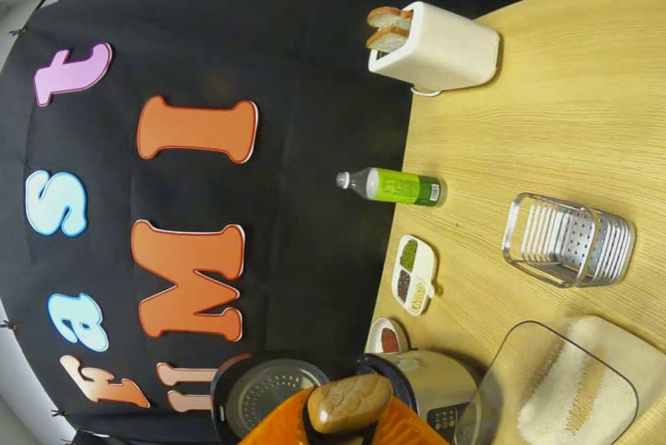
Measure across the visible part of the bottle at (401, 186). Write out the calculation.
Real size ≈ 20.0 cm
Opposite edges: (336, 180), (441, 191)
Size in the image = √((441 − 336)² + (191 − 180)²) = 106 px
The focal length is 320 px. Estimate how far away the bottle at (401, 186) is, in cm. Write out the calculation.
Distance from the camera = focal length × real size ÷ size in the image = 320 × 20.0 ÷ 106 = 60.4 cm
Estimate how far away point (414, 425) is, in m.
0.103
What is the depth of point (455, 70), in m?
0.390
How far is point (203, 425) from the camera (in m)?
1.014
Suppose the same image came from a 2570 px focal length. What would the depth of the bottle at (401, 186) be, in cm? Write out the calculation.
Distance from the camera = focal length × real size ÷ size in the image = 2570 × 20.0 ÷ 106 = 484.9 cm
